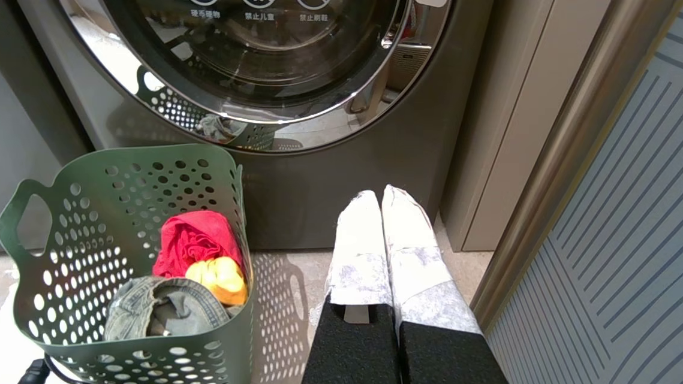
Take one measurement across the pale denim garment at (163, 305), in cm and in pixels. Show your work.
Physical span ≈ 17.8 cm
Endpoints: (108, 309), (219, 302)
Span in pixels = √((219 − 108)² + (309 − 302)²) = 111 px
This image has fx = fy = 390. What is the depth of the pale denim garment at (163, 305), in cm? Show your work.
Depth = focal length × physical span / span in pixels = 390 × 17.8 / 111 = 62.5 cm
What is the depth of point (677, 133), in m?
0.24
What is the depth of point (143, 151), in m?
0.65
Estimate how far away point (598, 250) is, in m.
0.31
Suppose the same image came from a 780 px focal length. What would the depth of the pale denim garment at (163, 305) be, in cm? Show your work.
Depth = focal length × physical span / span in pixels = 780 × 17.8 / 111 = 125.1 cm
